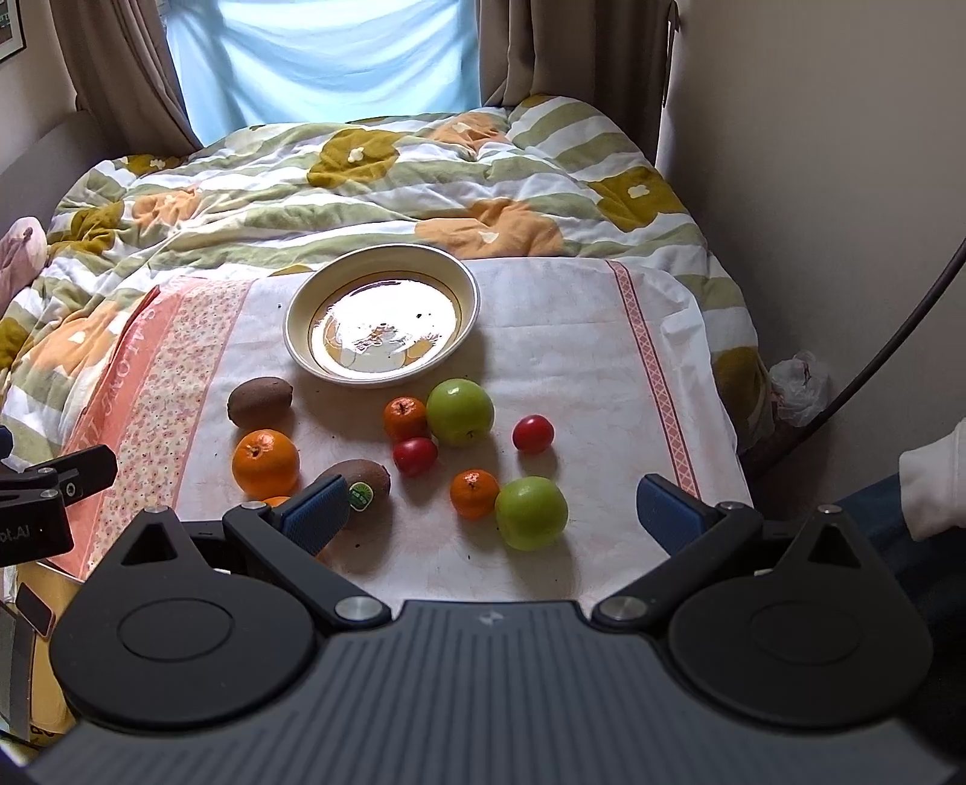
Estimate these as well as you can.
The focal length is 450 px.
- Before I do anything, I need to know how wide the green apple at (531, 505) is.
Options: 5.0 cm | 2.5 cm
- 5.0 cm
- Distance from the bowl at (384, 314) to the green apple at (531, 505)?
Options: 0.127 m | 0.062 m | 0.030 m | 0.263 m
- 0.263 m
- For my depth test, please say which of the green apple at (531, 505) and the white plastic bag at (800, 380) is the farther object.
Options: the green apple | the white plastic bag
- the white plastic bag
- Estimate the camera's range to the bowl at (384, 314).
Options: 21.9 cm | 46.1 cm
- 46.1 cm
